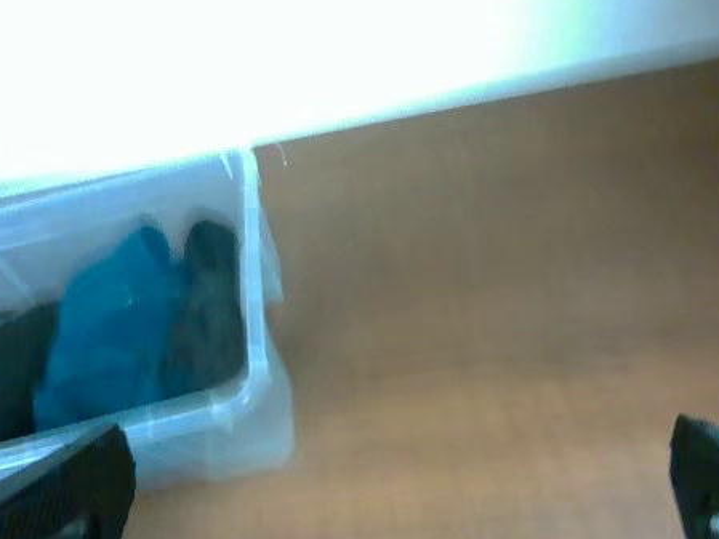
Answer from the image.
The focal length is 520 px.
Please verify whether the lens is less than 7 inches from the surface at (324, 469). Answer in JSON.
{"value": false}
nearer the camera? the surface at (630, 123) or the surface at (95, 317)
Answer in JSON.
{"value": "surface at (95, 317)"}
Which is the closer of the two, the surface at (242, 82) or the surface at (109, 335)? Answer in JSON.
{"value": "surface at (109, 335)"}
